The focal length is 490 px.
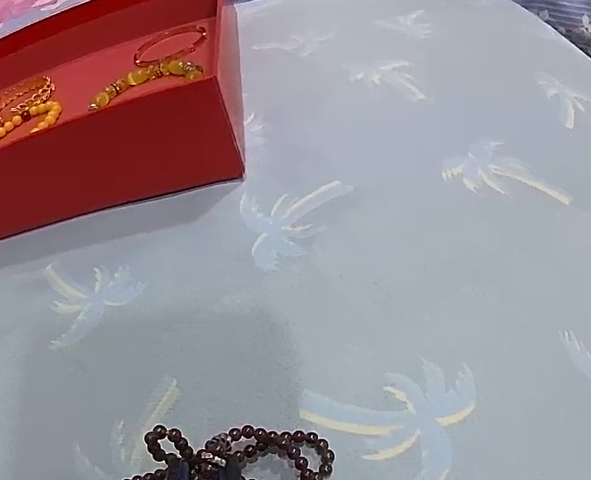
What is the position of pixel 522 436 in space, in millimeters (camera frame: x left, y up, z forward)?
(-66, -50, 121)

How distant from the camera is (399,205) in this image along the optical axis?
0.619 ft

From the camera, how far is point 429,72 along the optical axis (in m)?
0.261

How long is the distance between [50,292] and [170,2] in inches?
11.21

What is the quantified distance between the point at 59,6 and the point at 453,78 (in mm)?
393

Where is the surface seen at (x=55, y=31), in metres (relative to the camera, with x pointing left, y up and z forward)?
(0.191, 0.192, 0.363)

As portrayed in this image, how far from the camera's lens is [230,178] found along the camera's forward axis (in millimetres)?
212

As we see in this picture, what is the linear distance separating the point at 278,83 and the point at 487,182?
0.133 m

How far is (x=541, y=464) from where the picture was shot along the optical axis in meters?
0.114

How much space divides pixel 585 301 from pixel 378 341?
76mm

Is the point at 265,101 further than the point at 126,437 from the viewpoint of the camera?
Yes

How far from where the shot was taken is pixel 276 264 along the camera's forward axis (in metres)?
0.176

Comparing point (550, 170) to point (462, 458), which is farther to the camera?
point (550, 170)

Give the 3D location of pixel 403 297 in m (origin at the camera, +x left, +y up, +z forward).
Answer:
(-0.036, -0.018, 0.159)

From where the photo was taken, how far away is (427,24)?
1.024 feet

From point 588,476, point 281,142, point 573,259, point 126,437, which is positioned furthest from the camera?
point 281,142

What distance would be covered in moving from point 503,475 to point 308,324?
76mm

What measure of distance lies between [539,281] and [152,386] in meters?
0.136

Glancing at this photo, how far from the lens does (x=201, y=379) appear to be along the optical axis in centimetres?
14.7

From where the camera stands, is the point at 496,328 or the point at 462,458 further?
the point at 496,328

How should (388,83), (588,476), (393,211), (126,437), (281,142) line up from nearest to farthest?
(588,476) < (126,437) < (393,211) < (281,142) < (388,83)

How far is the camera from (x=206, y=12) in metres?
0.375

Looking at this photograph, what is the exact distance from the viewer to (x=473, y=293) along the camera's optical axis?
156 mm
